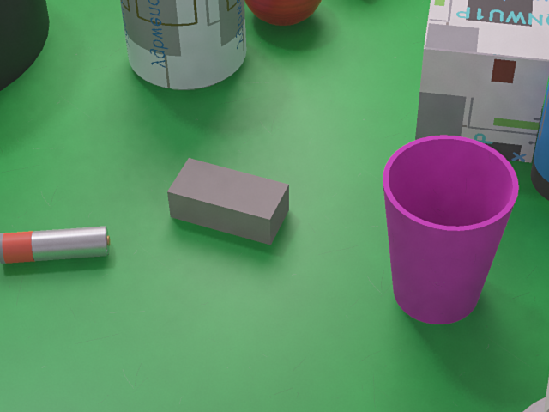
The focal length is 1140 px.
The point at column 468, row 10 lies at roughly 28.5 inches from the camera.
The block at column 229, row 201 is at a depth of 27.5 inches.
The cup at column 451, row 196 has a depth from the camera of 25.9 inches.
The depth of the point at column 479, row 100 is 28.3 inches.
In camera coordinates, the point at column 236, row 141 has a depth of 30.3 inches.
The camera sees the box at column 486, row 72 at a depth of 27.7 inches.
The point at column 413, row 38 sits 33.3 inches from the camera.
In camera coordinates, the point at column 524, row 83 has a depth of 27.7 inches.
